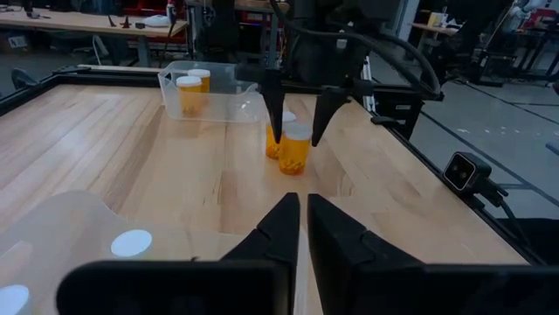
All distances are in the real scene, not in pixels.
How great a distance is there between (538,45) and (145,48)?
14.994ft

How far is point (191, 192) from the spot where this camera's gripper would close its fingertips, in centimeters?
28.7

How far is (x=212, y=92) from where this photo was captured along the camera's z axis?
0.632 m

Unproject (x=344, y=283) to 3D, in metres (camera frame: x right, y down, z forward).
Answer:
(0.015, 0.029, 0.066)

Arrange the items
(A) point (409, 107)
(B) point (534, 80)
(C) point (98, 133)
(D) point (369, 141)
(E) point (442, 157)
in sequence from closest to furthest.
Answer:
(C) point (98, 133)
(D) point (369, 141)
(A) point (409, 107)
(E) point (442, 157)
(B) point (534, 80)

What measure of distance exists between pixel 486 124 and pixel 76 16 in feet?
11.986

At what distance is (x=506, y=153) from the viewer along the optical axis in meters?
2.171

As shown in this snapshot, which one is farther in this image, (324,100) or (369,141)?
(369,141)

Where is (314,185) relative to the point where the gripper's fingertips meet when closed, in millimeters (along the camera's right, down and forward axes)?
(36, 17, 293)

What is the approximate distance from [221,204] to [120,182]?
0.140m

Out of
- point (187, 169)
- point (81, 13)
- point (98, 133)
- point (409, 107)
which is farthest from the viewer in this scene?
point (81, 13)

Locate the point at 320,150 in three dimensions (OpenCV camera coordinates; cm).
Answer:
(6.8, -1.7, 49.6)

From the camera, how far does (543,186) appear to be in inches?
70.57

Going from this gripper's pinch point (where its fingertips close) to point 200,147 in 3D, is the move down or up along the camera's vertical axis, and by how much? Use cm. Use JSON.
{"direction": "up", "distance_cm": 4.0}

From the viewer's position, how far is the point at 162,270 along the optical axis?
0.035m

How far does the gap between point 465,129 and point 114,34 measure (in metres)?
2.880

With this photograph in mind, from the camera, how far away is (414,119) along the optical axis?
800 millimetres

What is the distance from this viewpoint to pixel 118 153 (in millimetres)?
427

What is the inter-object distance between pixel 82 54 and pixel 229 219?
11.898 ft

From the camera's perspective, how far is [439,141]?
225.1 cm

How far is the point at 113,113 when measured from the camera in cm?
54.9

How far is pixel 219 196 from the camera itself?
1.195ft

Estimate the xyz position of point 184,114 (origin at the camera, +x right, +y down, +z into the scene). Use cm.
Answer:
(-18.6, -8.8, 54.1)

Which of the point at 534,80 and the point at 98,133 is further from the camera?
the point at 534,80

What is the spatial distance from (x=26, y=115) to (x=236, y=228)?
478 mm

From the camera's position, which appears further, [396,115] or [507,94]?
[507,94]

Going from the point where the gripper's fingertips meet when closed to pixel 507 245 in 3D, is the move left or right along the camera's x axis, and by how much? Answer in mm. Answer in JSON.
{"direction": "right", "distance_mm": 259}
